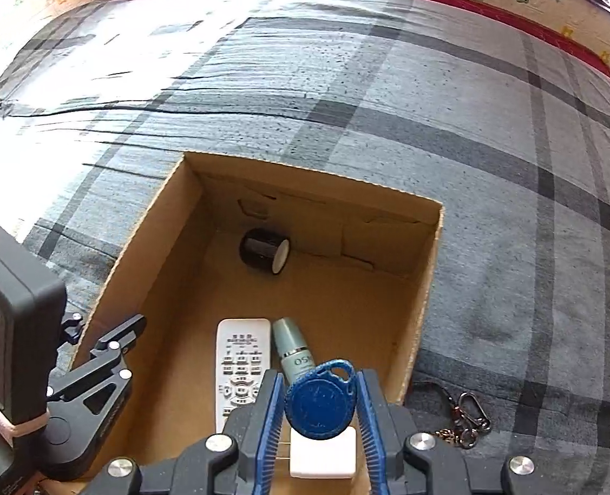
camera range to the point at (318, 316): 29.9 cm.
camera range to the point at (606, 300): 27.6 cm.
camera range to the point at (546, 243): 32.0 cm.
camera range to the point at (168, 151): 43.0 cm.
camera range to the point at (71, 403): 13.6 cm.
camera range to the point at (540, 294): 29.0 cm.
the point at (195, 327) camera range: 30.2 cm.
